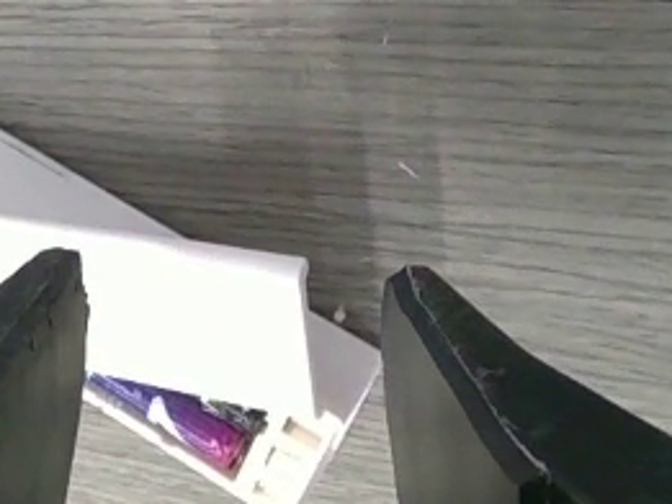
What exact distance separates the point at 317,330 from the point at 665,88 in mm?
72

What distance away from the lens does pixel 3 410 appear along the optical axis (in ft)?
0.33

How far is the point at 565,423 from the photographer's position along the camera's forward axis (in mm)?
94

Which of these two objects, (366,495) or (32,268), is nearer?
(32,268)

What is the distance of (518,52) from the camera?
16.1 cm

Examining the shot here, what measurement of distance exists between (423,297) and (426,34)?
2.00 inches

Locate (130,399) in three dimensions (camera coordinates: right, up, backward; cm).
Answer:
(-3.7, -2.6, -19.9)

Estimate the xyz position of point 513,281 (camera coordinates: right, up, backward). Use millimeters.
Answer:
(28, -4, -181)

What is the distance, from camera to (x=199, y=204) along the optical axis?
7.81 inches

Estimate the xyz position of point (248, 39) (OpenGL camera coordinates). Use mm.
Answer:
(-14, 34, -177)

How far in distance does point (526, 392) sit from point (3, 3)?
132mm

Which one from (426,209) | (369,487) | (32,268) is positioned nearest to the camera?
(32,268)

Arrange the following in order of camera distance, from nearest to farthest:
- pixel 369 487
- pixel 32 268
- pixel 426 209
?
pixel 32 268, pixel 426 209, pixel 369 487

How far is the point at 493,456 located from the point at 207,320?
9.0 cm

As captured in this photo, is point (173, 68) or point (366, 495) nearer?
point (173, 68)

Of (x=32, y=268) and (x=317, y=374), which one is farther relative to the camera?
(x=317, y=374)

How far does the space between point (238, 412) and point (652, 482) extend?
4.70 inches

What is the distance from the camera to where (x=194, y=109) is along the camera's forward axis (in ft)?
0.62

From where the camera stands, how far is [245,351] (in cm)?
17.2

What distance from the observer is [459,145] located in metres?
0.17

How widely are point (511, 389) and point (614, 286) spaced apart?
0.08 metres

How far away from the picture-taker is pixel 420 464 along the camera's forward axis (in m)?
0.12

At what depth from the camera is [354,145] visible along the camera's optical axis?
18.0cm
